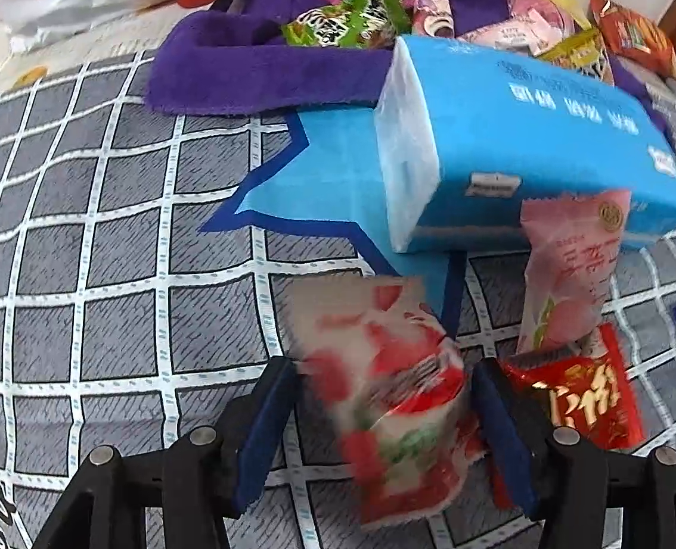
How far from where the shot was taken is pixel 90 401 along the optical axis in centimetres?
10.9

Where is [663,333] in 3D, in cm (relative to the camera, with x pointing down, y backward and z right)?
(3.4, -14.2, 17.8)

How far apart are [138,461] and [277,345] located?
6.5 cm

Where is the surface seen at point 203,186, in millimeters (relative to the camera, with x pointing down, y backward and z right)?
(-38, -153, -61)

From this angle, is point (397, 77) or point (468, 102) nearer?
point (468, 102)

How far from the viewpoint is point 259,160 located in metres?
0.161

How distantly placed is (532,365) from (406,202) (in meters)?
0.081

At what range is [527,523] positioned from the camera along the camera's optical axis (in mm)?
98

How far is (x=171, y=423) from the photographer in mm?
110

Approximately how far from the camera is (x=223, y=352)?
4.84 inches

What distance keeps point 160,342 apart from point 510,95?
15.9 centimetres

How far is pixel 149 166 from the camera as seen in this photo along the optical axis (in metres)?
0.156

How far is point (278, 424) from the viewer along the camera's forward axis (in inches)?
3.77

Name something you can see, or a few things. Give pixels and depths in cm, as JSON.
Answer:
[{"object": "pink packet", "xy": [568, 268], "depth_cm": 10.8}, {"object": "strawberry snack packet", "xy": [390, 393], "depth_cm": 9.4}, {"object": "blue tissue pack", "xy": [515, 155], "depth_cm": 10.5}, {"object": "red packet", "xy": [586, 402], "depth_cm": 10.1}]

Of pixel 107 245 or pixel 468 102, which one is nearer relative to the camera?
pixel 468 102

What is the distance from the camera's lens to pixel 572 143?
111 millimetres

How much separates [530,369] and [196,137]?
0.180 meters
